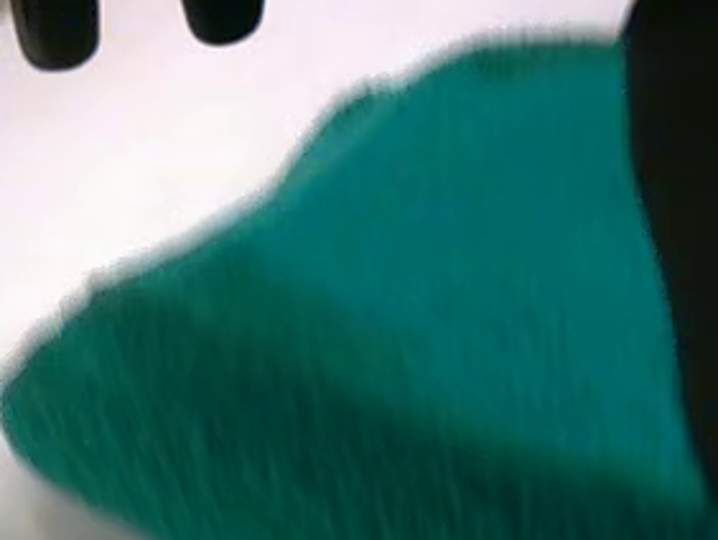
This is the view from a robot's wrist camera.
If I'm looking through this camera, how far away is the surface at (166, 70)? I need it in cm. I'd say 43.5 cm.
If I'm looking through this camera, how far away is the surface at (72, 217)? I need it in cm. I'd say 35.2 cm.
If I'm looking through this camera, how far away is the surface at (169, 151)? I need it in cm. I'd say 37.0 cm.
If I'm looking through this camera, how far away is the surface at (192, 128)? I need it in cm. I'd say 38.0 cm.
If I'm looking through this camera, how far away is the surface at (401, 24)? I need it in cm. I'd say 39.7 cm.
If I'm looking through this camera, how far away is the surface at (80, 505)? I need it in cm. I'd say 23.5 cm.
